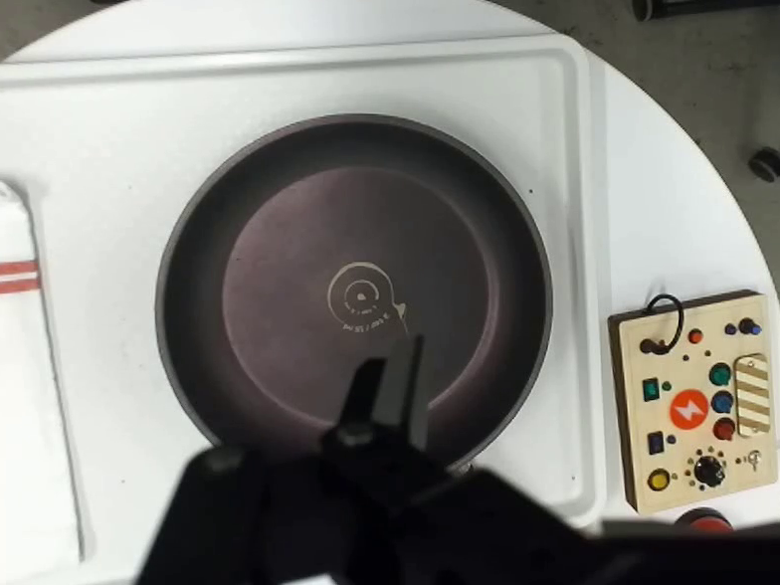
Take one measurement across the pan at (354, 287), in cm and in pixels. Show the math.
Actual size: about 30.4 cm
Edges: (158, 284), (550, 293)
Size in the image = sqrt((550 - 158)^2 + (293 - 284)^2) = 392 px
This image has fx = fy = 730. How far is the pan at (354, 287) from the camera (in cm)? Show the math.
Distance = focal length * actual size / size in the image = 730 * 30.4 / 392 = 56.6 cm
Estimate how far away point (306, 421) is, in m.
0.626
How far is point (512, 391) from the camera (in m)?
0.615
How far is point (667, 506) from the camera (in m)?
0.680
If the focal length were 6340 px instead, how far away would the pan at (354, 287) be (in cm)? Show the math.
Distance = focal length * actual size / size in the image = 6340 * 30.4 / 392 = 491.7 cm
